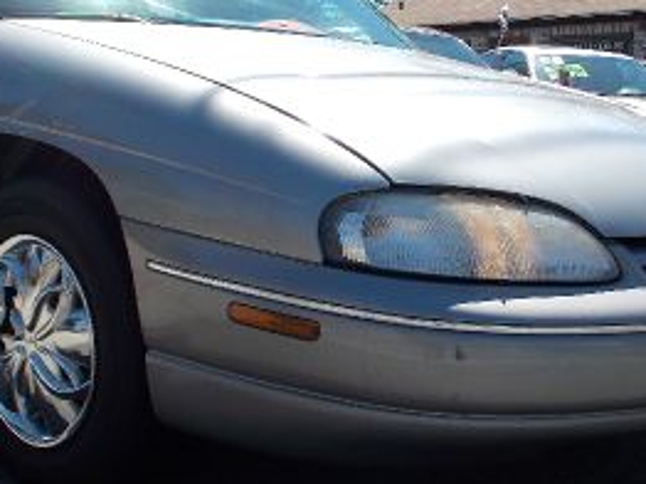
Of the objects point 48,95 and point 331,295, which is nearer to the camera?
point 331,295

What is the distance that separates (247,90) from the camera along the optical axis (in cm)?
244

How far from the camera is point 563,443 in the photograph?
2.24 m

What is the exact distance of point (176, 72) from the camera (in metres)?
2.52

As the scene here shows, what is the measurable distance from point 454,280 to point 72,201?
0.90 metres

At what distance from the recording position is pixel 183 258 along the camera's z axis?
235 centimetres

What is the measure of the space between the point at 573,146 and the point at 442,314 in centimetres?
60

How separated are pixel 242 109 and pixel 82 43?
0.57 m

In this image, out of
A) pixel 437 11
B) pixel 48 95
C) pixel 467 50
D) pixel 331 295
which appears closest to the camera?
pixel 331 295

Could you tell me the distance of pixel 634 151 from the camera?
2.58m

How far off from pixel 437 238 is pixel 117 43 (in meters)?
0.97

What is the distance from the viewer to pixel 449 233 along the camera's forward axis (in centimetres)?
220

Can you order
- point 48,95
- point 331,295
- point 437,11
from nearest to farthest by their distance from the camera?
1. point 331,295
2. point 48,95
3. point 437,11

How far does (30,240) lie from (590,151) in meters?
1.26

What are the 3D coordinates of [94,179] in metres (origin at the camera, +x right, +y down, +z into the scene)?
(-0.49, -0.14, 2.62)

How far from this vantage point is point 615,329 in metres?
2.19

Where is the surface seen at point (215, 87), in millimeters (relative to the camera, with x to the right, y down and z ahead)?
(-218, -317, 2453)

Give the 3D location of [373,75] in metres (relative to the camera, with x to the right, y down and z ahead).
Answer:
(0.12, -0.39, 2.76)

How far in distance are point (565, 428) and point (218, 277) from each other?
72cm

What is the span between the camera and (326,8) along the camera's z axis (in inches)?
146

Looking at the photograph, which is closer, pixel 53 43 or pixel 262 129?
pixel 262 129

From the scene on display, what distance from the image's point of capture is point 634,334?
221 cm

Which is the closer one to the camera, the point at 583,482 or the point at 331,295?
the point at 331,295
